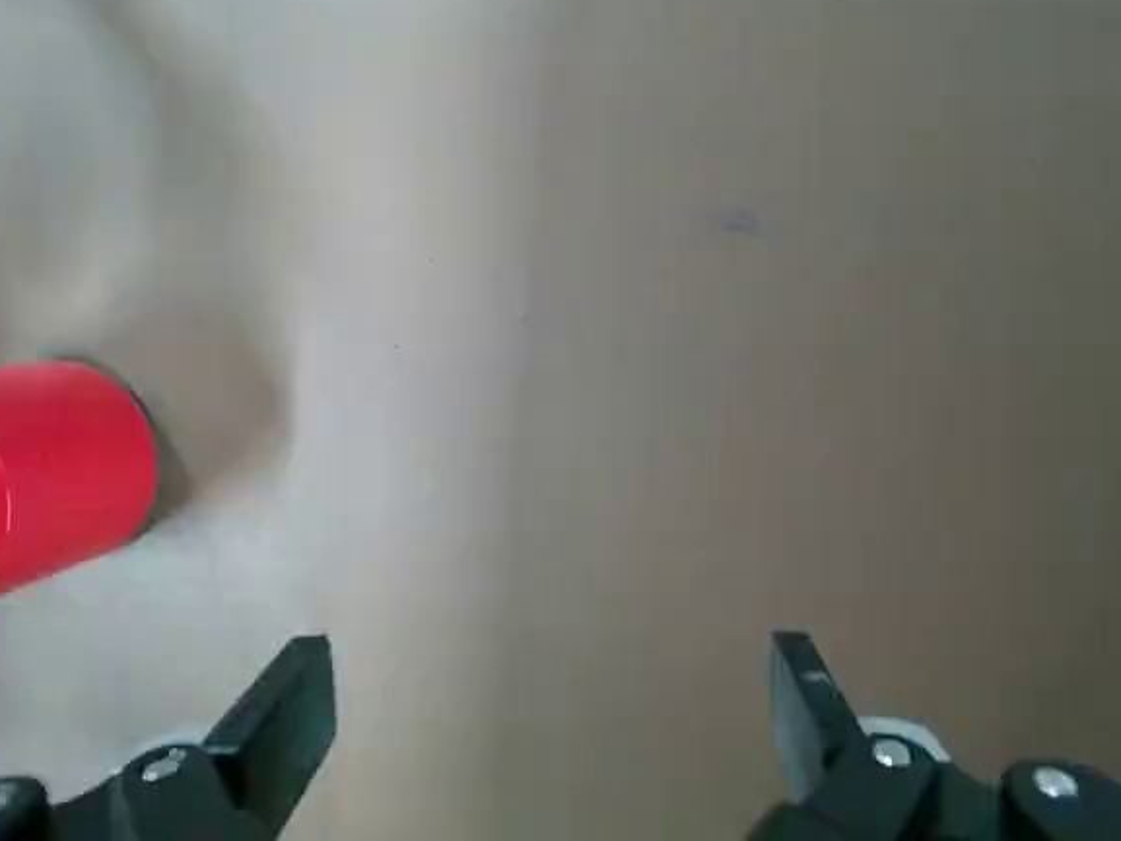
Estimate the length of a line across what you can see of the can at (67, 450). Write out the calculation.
Actual span: about 17.5 cm
Opposite edges: (67, 362), (67, 566)
Apparent span = 566 - 362 = 204 px
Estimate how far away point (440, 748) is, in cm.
68.6
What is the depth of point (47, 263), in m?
0.677
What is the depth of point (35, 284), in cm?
67.9
